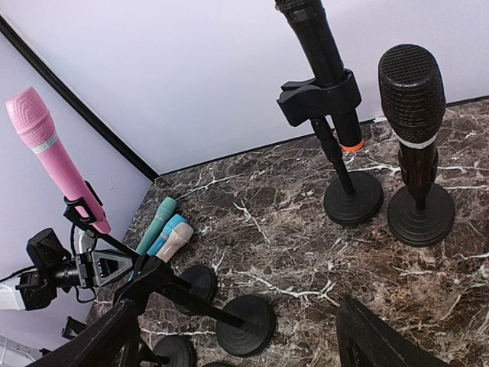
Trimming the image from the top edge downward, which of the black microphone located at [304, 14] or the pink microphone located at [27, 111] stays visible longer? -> The pink microphone
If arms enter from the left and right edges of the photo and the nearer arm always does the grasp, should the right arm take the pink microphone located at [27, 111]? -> No
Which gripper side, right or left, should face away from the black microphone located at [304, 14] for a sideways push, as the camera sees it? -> Left
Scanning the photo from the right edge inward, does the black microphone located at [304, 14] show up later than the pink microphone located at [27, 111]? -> No
